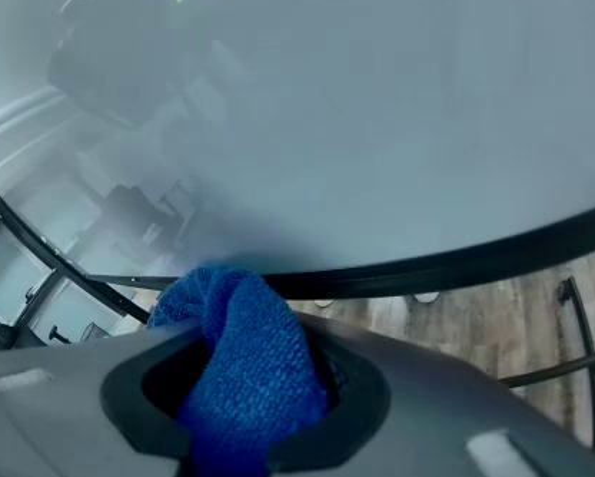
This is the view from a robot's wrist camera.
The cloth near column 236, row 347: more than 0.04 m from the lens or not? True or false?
True.
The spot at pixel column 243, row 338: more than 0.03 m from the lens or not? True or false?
True.
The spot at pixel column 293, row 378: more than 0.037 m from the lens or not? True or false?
True.
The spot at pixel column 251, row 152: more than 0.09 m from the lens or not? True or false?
False.
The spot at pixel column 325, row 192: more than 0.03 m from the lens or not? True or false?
True.
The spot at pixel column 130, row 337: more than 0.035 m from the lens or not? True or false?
True.
